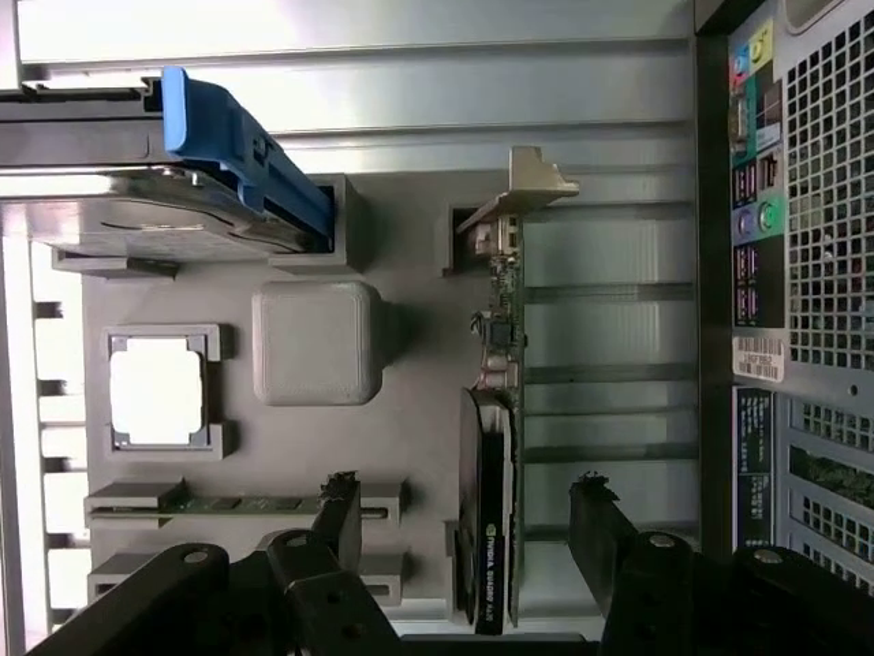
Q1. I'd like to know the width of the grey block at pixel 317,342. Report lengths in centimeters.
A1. About 2.9 cm.

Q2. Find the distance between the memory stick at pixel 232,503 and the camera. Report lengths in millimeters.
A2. About 253 mm.

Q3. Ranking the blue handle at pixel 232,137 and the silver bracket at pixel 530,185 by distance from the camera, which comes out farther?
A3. The silver bracket.

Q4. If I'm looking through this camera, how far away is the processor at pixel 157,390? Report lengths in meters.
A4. About 0.250 m.

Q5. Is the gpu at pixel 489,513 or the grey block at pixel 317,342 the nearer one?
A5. The grey block.

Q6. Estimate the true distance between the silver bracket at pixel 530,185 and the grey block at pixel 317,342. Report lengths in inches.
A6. About 2.7 in.

